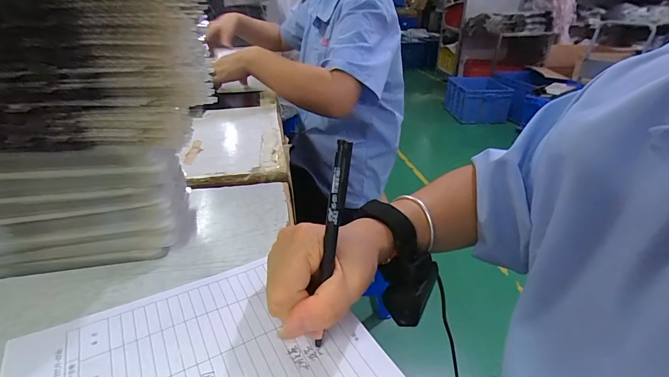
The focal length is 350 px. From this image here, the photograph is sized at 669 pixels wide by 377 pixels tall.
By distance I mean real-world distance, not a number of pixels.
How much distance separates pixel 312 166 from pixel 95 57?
0.749m

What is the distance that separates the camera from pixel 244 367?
21.9cm

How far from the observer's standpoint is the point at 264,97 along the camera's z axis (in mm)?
737

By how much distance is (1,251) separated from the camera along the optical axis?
0.281 meters

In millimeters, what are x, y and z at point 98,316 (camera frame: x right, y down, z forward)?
(-167, 90, 247)

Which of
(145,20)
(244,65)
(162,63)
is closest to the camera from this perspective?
(145,20)

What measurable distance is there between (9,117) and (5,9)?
72 millimetres

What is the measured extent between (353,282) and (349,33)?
0.599m

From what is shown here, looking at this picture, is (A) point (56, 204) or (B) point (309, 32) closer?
(A) point (56, 204)

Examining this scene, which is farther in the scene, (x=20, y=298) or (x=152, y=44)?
(x=20, y=298)

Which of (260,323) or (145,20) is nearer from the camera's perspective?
(145,20)

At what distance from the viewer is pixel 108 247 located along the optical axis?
0.299 m

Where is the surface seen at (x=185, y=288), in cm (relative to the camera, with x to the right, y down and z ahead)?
(-11.7, 7.8, 27.4)

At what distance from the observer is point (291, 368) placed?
0.220 meters

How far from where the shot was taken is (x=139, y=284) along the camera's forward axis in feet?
0.939

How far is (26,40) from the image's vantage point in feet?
0.673

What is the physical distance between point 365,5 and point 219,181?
50.4cm

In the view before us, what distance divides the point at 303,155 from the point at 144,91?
2.328 ft

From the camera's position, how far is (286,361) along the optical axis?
224mm

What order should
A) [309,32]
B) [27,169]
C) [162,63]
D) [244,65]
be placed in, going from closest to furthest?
[162,63] → [27,169] → [244,65] → [309,32]

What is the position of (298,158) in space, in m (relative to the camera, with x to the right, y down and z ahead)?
(-0.098, -0.081, 0.947)

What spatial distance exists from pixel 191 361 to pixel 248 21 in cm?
98.1

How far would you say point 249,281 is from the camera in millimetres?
284
